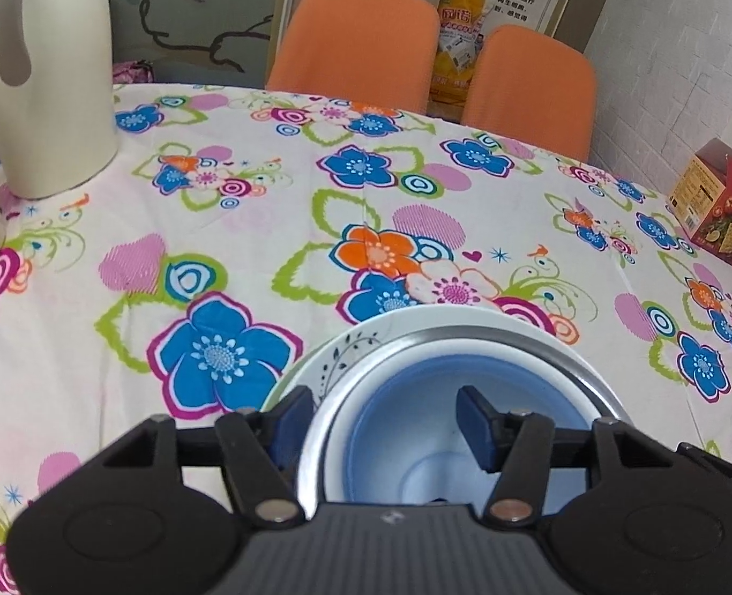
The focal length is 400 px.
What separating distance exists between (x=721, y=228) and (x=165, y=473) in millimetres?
708

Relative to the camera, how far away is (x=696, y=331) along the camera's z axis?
12.44 inches

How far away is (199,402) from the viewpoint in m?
0.190

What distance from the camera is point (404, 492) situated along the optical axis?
5.73 inches

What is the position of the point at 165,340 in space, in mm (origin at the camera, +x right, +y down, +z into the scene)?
(-117, 24, 210)

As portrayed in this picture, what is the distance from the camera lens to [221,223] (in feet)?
0.932

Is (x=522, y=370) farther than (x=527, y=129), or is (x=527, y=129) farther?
(x=527, y=129)

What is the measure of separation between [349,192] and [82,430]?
27.7 cm

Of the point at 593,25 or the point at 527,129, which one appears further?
the point at 593,25

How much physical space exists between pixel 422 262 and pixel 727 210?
0.526 metres

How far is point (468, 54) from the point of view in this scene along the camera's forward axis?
1085 millimetres

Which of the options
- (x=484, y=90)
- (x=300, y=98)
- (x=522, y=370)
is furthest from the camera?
(x=484, y=90)

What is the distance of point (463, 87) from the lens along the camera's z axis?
1.151 metres

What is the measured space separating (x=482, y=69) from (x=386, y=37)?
0.246 m

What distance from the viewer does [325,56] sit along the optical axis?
79.7 cm

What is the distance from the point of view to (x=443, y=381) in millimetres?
156

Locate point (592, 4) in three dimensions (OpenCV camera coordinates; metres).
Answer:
(0.786, -1.063, 0.963)

